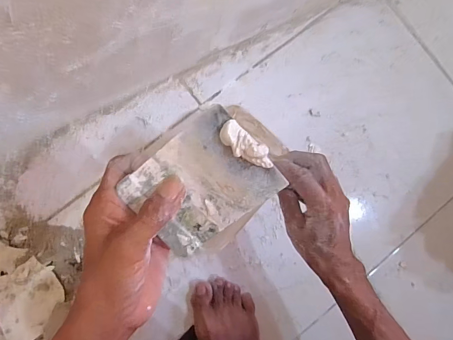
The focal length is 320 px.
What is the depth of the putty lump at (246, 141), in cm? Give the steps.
Opposite edges: (222, 126), (272, 168)
True size ≈ 4.5 cm
Size in pixels = √((272 − 222)² + (168 − 126)²) = 65 px
Depth = focal length × true size / size in pixels = 320 × 4.5 / 65 = 22.2 cm
